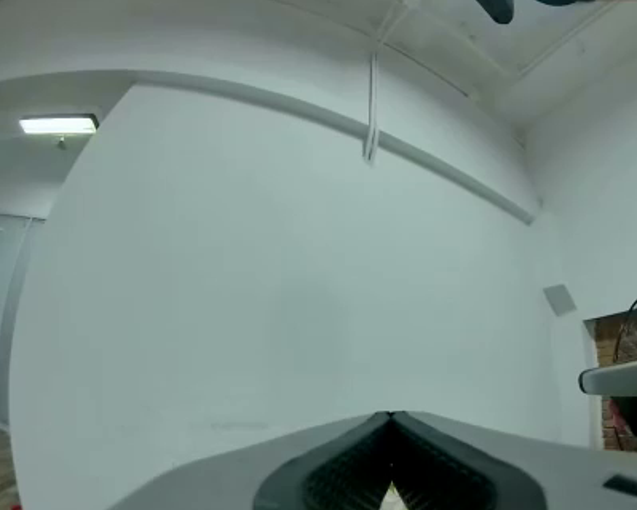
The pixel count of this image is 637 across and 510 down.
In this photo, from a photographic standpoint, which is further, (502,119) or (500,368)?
(502,119)

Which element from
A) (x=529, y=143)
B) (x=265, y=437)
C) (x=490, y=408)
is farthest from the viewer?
(x=529, y=143)

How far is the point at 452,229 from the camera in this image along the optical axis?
98.1 centimetres

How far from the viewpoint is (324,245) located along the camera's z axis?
2.574ft

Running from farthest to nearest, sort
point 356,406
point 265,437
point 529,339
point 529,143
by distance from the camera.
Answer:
point 529,143 > point 529,339 > point 356,406 > point 265,437

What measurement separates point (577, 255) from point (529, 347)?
2.551 ft

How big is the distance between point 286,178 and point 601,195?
1.89 meters

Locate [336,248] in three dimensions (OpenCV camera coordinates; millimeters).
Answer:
(56, -21, 789)

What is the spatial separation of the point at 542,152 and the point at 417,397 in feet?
7.08

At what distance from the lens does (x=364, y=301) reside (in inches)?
29.08

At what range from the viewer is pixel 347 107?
3.352 feet

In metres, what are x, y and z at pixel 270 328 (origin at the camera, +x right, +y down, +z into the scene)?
(-0.135, 0.194, 0.646)

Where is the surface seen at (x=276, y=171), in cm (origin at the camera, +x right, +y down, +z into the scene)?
(-14.7, -28.5, 85.1)

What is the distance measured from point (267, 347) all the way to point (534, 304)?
1373mm

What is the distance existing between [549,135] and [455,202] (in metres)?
1.45

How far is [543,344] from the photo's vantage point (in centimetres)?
88.7

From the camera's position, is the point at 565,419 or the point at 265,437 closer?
the point at 265,437

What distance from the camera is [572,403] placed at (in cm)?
71.3

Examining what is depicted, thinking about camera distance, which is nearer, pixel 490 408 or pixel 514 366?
pixel 490 408

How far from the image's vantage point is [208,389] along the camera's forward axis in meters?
0.55

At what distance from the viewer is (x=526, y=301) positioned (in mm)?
961

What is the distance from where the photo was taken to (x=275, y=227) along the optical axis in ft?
2.52

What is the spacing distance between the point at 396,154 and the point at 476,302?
77.4cm
